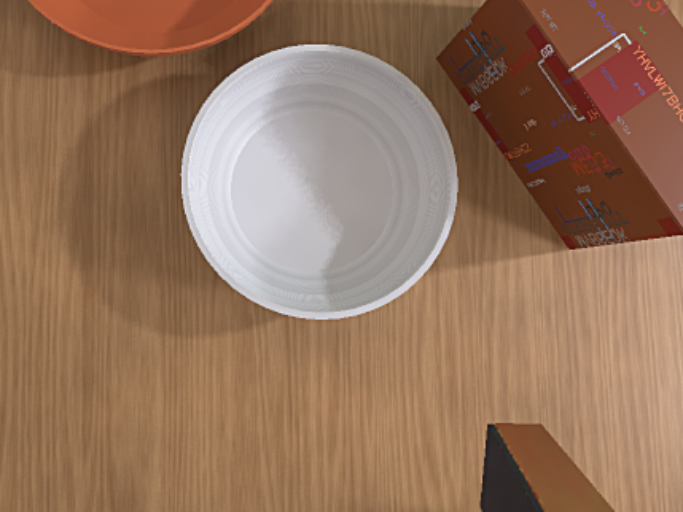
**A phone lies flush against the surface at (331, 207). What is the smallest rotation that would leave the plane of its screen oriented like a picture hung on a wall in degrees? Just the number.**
90

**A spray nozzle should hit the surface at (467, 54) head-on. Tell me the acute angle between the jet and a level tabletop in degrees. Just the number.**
0

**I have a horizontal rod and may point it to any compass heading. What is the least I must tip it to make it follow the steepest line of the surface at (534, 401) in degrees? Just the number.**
0

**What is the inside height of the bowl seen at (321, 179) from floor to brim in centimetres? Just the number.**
3.2

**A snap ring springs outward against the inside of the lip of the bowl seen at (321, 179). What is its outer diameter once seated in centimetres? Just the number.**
11.4

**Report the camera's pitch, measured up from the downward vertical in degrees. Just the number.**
10

